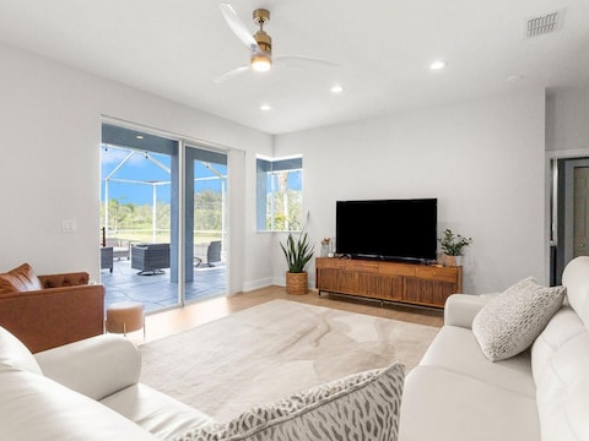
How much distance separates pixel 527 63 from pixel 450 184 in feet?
5.19

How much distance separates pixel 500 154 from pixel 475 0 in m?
2.34

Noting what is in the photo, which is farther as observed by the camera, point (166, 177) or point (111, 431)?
point (166, 177)

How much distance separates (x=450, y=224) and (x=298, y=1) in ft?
11.0

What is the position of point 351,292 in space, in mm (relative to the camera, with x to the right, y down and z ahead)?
(793, 1011, 4690)

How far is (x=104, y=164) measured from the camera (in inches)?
149

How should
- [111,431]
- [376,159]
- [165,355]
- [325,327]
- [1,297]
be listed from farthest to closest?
[376,159], [325,327], [165,355], [1,297], [111,431]

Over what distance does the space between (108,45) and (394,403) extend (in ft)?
11.3

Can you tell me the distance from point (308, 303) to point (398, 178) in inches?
86.3

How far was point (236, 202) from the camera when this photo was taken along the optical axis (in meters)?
5.28

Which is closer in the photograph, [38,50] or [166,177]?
[38,50]

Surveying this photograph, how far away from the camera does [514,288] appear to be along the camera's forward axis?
192cm

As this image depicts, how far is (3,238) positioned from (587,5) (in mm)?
4907

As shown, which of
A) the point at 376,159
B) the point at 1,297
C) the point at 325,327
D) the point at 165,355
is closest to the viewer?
the point at 1,297

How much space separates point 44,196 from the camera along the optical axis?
305cm

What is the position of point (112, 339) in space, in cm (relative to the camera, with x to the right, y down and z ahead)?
(-80, 53, 141)

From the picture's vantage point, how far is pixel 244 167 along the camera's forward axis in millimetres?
5439

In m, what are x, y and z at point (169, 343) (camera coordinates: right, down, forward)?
(-1.15, 1.14, 2.99)

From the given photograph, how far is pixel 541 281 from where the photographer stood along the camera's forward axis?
401 centimetres

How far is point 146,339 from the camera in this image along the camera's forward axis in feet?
10.2

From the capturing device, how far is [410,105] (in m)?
4.52

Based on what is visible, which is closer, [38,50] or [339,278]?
[38,50]

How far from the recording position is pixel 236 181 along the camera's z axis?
5275 mm
